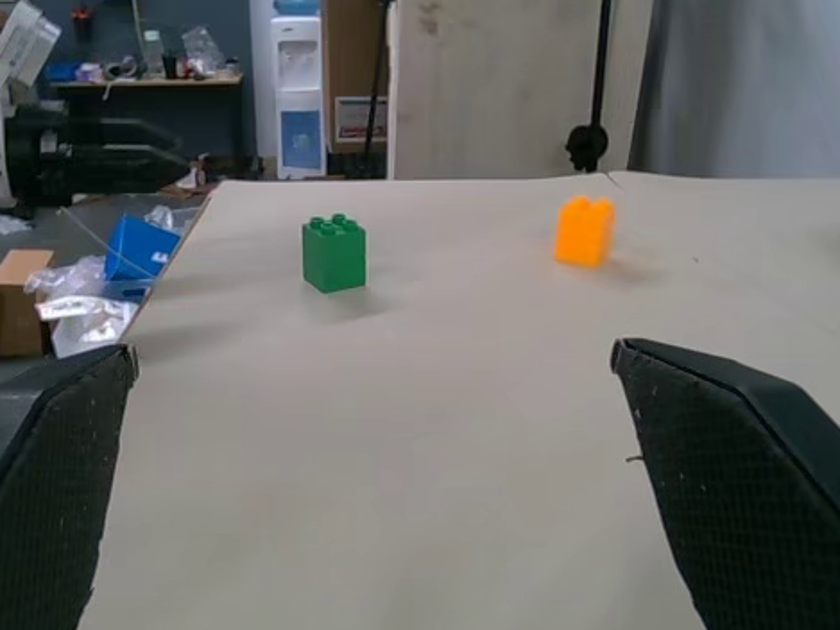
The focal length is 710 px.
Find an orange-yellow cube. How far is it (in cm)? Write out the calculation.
Pixel: (584, 237)
Endpoints: (559, 228), (613, 234)
Size in pixels = √((613 − 559)² + (234 − 228)²) = 54 px
Real size ≈ 3.8 cm
Depth = focal length × real size / size in pixels = 710 × 3.8 / 54 = 50.0 cm
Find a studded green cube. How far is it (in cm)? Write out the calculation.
Pixel: (334, 246)
Endpoints: (334, 215), (334, 290)
Size in pixels = 290 − 215 = 75 px
Real size ≈ 5.1 cm
Depth = focal length × real size / size in pixels = 710 × 5.1 / 75 = 48.3 cm
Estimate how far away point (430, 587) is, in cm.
24.8
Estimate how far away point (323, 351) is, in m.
0.412
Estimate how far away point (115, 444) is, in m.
0.098
